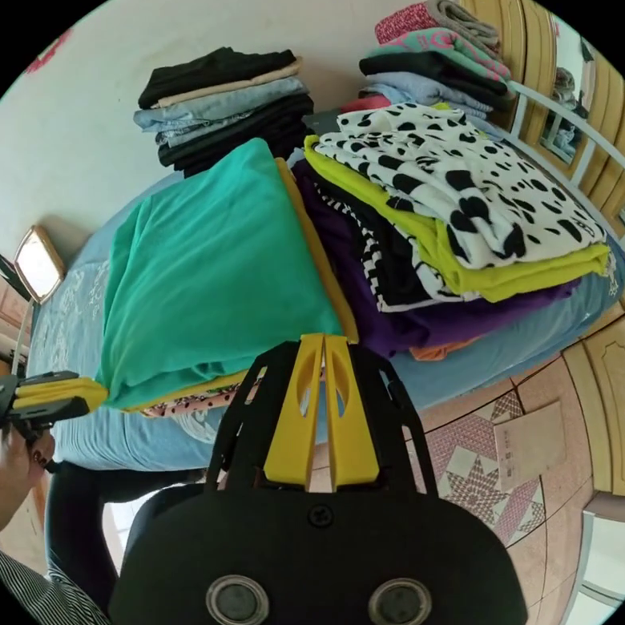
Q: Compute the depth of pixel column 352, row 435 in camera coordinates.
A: 6.5 cm
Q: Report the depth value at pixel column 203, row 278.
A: 24.3 cm
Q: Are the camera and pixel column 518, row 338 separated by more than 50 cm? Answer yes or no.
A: no
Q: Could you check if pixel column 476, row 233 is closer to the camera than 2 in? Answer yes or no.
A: no
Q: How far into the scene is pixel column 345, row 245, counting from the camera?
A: 30.7 cm
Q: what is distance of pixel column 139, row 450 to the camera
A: 27.2 cm
